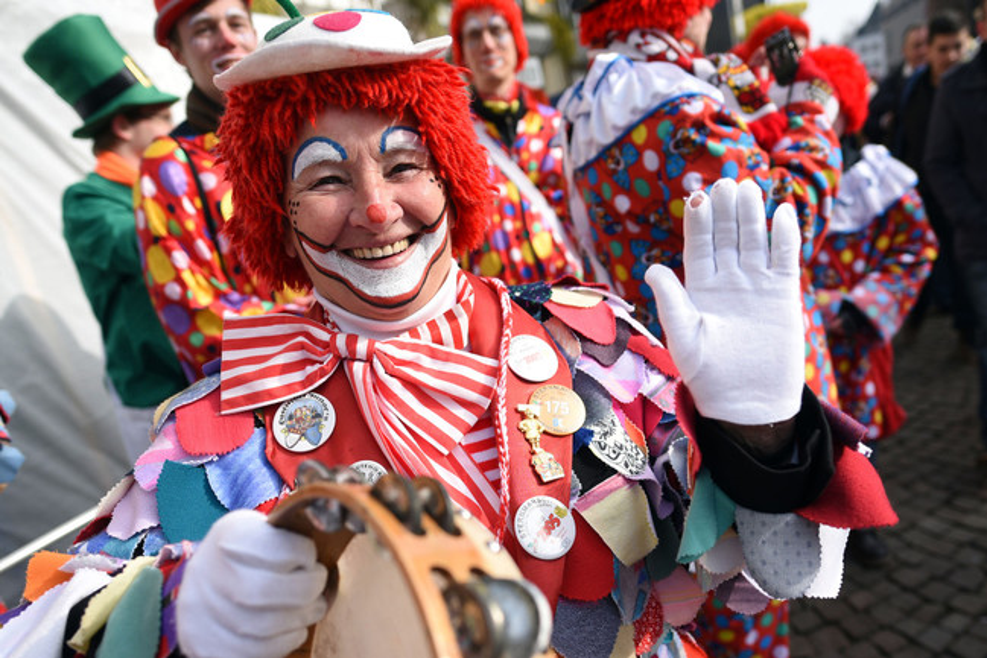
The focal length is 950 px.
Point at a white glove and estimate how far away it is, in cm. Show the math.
Location: (736, 307)
Edge pixels: (724, 180), (745, 423)
Size in pixels = sqrt((745 - 724)^2 + (423 - 180)^2) = 244 px
Actual size ≈ 19.0 cm
Depth = focal length * actual size / size in pixels = 950 * 19.0 / 244 = 74.0 cm
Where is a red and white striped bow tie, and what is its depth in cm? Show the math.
Location: (376, 371)
Edge pixels: (224, 353), (491, 395)
Size in pixels = sqrt((491 - 224)^2 + (395 - 353)^2) = 270 px
Actual size ≈ 24.4 cm
Depth = focal length * actual size / size in pixels = 950 * 24.4 / 270 = 85.9 cm
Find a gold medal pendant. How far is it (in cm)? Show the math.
Location: (537, 450)
Edge pixels: (522, 404), (552, 480)
Size in pixels = sqrt((552 - 522)^2 + (480 - 404)^2) = 82 px
Actual size ≈ 7.0 cm
Depth = focal length * actual size / size in pixels = 950 * 7.0 / 82 = 81.1 cm
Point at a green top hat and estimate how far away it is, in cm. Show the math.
Location: (90, 72)
Edge pixels: (41, 34), (172, 102)
Size in pixels = sqrt((172 - 41)^2 + (102 - 34)^2) = 148 px
Actual size ≈ 25.0 cm
Depth = focal length * actual size / size in pixels = 950 * 25.0 / 148 = 160.5 cm
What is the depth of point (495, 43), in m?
1.83
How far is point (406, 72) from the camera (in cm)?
86.9
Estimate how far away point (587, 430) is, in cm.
84.5
